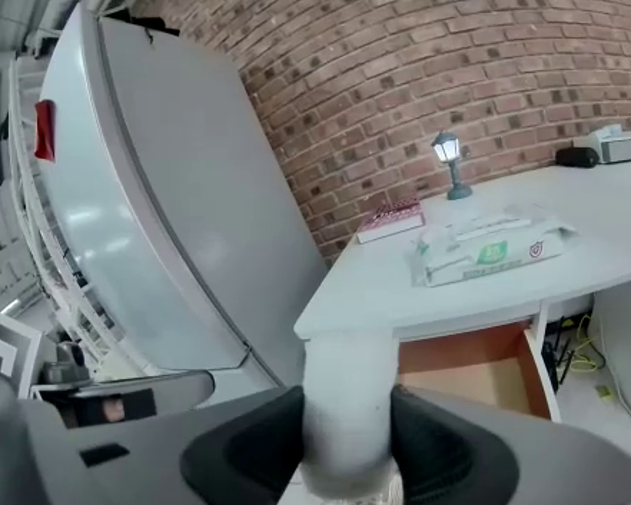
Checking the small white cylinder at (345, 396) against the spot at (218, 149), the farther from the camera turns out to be the spot at (218, 149).
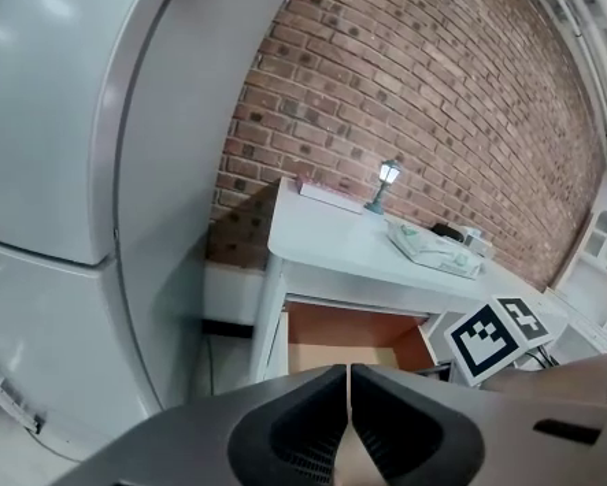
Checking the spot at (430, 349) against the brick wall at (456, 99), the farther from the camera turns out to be the brick wall at (456, 99).
